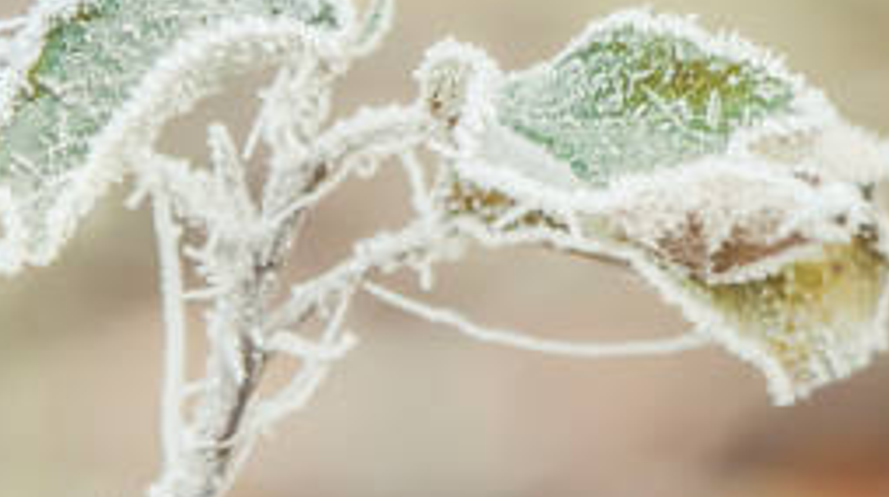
the point at (x=680, y=218)–the thin branch at (x=537, y=341) distance: 2.5 centimeters
range to the point at (x=635, y=71): 10.8 centimeters
estimated depth of the point at (x=841, y=299): 10.6 centimeters
